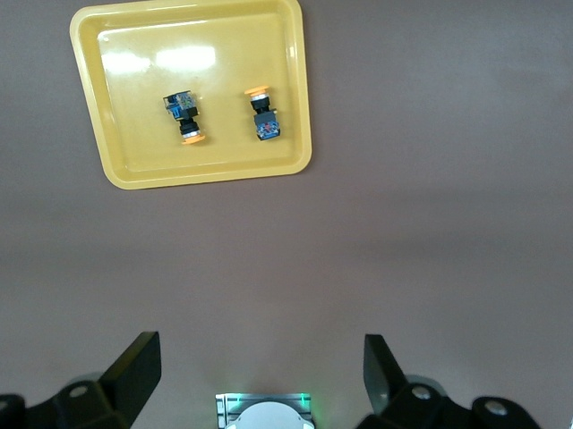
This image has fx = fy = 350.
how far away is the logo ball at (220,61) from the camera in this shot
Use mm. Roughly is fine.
I'd need a view that shows the logo ball, and this one doesn't.
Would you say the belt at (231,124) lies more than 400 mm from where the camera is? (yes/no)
I can't find the belt in this picture.
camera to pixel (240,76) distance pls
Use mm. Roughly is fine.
538 mm
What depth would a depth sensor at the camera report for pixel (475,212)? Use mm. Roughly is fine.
604 mm
